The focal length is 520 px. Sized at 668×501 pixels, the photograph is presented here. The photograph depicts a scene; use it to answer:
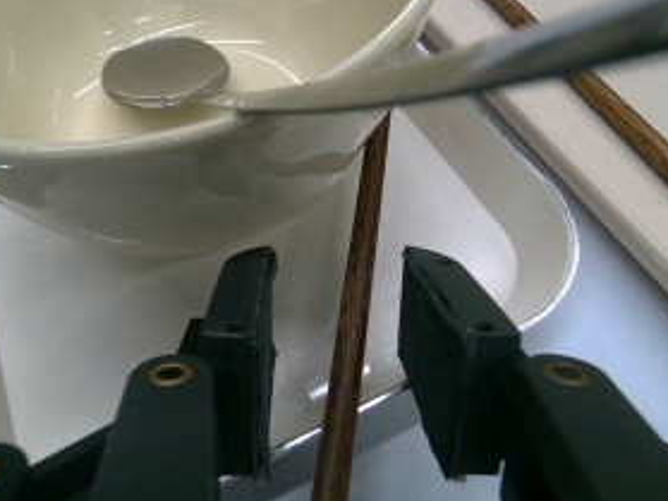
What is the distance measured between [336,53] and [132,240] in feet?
0.263

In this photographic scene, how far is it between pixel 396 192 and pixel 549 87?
6.7 centimetres

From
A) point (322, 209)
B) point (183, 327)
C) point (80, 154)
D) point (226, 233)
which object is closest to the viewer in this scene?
point (80, 154)

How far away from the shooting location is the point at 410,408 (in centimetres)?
12.1

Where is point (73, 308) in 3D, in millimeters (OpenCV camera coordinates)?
(-68, 15, 129)

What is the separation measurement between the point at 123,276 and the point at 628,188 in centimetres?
14.3

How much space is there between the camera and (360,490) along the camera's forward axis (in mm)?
112

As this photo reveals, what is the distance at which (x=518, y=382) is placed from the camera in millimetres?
70

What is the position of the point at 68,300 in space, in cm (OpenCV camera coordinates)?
(-7.0, 1.3, 13.0)

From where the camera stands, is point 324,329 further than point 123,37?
No

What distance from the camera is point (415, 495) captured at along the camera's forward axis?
0.366 ft

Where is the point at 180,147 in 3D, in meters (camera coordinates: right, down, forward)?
(-0.022, -0.015, 0.072)

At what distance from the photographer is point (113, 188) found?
3.09 inches

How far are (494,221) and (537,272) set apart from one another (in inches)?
0.79

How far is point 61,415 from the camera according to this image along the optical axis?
115 mm

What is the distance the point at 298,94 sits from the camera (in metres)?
0.075

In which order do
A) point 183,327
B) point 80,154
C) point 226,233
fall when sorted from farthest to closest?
point 183,327 > point 226,233 > point 80,154

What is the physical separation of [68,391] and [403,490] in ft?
0.264

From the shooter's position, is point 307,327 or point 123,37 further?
point 123,37

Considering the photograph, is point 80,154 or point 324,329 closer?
point 80,154

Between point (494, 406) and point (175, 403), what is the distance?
4.3 centimetres

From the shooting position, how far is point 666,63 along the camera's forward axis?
0.183 m

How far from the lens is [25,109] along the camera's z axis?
132 millimetres
